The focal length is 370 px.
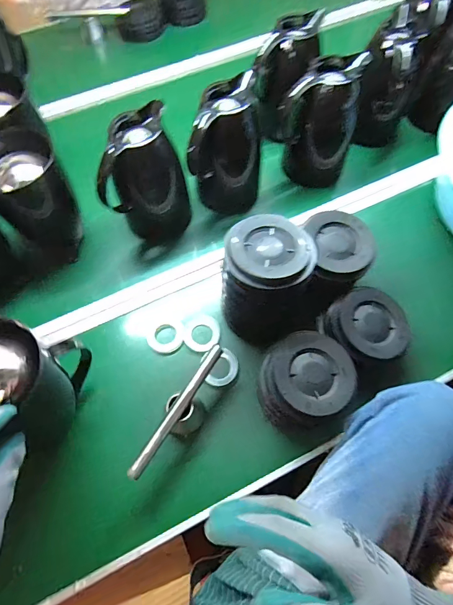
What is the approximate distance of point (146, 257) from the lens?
0.70 metres

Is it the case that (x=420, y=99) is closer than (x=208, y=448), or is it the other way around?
(x=208, y=448)

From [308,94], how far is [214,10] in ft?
1.90

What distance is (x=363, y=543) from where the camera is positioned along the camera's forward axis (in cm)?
25.5

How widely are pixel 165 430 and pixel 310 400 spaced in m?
0.20

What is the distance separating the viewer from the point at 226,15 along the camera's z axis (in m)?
0.98

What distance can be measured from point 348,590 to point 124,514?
0.39m

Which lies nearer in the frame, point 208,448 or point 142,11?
point 208,448

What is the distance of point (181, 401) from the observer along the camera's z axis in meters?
0.50

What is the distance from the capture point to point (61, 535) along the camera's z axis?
0.50m

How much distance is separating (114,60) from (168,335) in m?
0.86

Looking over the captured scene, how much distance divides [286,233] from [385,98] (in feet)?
1.36

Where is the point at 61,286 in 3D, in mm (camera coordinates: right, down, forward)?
(-313, -30, 692)

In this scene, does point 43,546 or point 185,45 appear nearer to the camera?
point 43,546

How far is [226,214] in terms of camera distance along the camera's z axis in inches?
28.81

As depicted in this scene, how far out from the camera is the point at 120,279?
0.72 m

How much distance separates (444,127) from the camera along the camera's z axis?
24.27 inches

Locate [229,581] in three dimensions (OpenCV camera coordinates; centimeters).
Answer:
(0.4, 33.8, 44.4)

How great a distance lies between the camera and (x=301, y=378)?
48.7 cm

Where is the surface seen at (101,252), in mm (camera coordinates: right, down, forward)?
(-241, -96, 705)

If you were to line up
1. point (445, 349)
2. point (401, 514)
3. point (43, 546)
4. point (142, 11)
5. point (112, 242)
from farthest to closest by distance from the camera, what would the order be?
point (142, 11) > point (445, 349) > point (112, 242) > point (43, 546) > point (401, 514)

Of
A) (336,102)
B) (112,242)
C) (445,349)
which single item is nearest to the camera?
(336,102)

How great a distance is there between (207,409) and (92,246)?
37.9 centimetres
